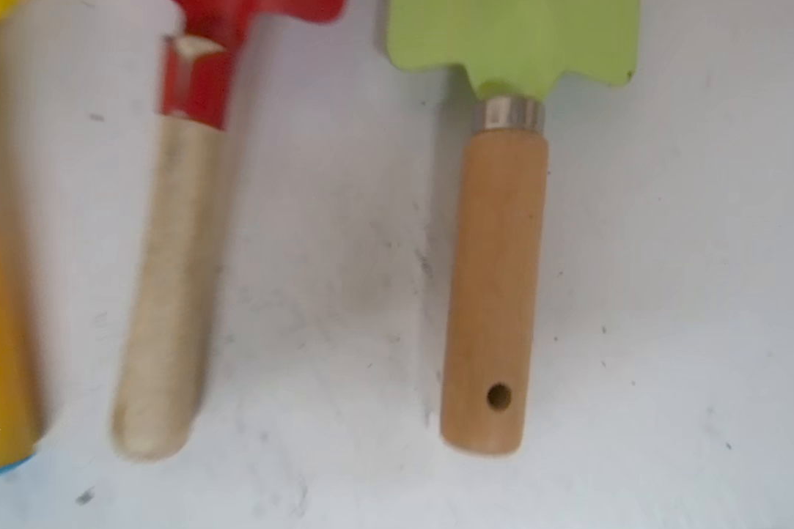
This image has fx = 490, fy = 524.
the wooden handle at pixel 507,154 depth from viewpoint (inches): 5
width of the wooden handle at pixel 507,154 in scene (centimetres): 2
